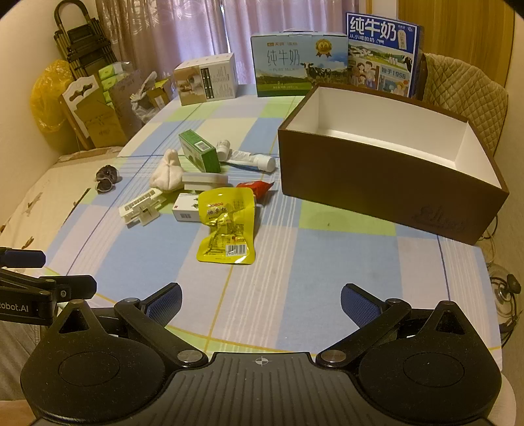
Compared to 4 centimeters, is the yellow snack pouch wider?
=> Yes.
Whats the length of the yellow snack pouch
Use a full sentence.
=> The longest visible dimension of the yellow snack pouch is 10.5 centimeters.
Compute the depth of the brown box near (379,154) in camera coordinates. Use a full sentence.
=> The camera sees the brown box near (379,154) at a depth of 26.9 centimeters.
